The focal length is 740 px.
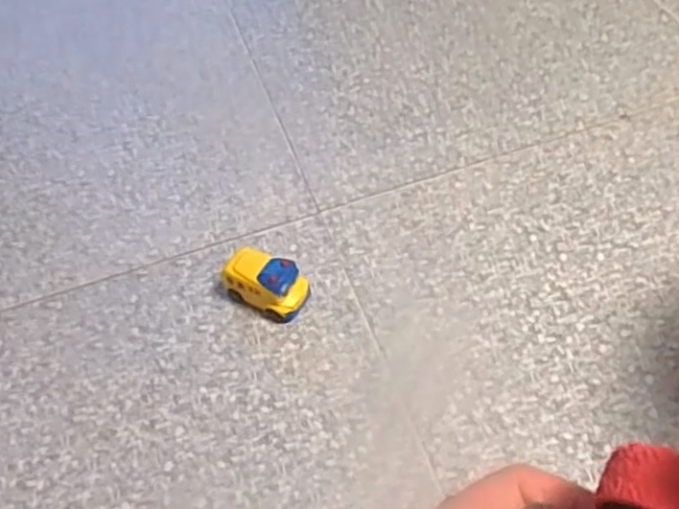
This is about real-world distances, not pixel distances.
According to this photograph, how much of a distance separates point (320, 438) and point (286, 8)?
777 millimetres

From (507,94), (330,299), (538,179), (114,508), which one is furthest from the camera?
(507,94)

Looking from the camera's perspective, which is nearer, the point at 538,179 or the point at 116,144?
the point at 538,179

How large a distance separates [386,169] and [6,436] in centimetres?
53.6

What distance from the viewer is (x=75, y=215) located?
3.158 ft

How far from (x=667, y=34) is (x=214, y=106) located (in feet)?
2.227

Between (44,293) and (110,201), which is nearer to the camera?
(44,293)

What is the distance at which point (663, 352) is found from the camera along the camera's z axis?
75.3cm

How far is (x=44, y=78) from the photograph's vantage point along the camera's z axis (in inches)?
46.42

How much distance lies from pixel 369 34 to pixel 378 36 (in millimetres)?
17

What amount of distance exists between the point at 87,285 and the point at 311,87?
1.409ft

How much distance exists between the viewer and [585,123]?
3.227 feet

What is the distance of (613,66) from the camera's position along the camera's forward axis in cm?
105.8

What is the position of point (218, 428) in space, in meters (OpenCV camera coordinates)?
(-0.121, 0.174, 0.740)

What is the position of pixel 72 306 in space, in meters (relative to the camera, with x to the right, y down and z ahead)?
(-0.310, 0.060, 0.866)

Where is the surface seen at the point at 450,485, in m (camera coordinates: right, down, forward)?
(0.102, 0.212, 0.675)

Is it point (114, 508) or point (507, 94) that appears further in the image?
point (507, 94)

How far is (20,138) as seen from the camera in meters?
1.077

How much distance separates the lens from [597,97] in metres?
1.016

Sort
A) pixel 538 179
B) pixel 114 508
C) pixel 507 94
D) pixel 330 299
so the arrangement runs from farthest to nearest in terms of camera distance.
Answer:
1. pixel 507 94
2. pixel 538 179
3. pixel 330 299
4. pixel 114 508

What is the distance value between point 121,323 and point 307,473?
11.34 inches

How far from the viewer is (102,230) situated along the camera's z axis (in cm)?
94.0

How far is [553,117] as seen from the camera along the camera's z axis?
0.996 metres
